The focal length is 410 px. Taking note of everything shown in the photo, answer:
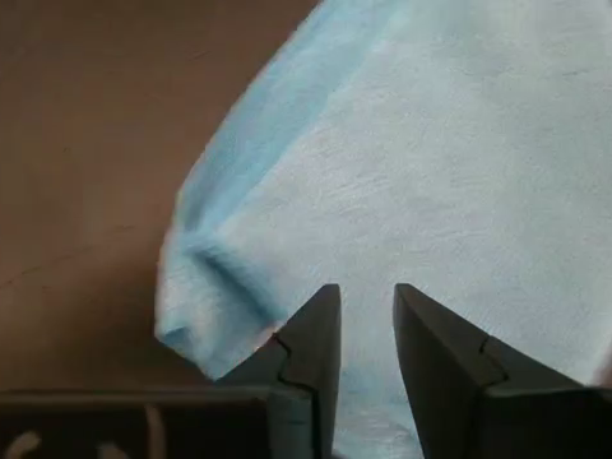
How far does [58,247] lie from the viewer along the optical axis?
0.427 feet

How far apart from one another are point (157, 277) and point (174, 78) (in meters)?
0.066

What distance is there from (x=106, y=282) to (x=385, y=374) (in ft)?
0.321

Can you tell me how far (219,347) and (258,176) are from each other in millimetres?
57

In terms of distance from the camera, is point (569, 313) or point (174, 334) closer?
point (174, 334)

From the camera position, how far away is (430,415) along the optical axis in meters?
0.077

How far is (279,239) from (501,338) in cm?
9.5

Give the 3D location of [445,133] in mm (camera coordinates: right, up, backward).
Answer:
(53, 36, -153)

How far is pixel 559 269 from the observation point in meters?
0.163

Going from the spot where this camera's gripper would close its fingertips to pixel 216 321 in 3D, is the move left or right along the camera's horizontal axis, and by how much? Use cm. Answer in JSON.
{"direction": "left", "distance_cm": 4.6}

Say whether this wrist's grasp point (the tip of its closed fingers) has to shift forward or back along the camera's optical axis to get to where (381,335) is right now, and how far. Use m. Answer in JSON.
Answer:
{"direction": "forward", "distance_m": 0.037}

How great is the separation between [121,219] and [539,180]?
15.6 centimetres

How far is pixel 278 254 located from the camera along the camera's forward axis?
0.457ft

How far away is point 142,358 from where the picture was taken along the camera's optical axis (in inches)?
5.22

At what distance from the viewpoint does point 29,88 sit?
0.131 meters

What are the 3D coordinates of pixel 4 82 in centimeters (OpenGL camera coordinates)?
(-9.1, 4.5, -13.0)

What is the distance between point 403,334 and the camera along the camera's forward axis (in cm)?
9.4

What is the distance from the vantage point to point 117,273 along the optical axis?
133 millimetres

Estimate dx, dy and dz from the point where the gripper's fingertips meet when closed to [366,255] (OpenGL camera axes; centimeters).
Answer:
(0.5, 1.1, -3.7)

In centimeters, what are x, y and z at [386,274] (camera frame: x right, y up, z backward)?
(2.9, -1.6, -14.7)

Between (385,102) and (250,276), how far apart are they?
79mm

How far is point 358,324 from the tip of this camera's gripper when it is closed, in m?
0.038

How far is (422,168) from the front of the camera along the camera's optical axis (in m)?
0.151
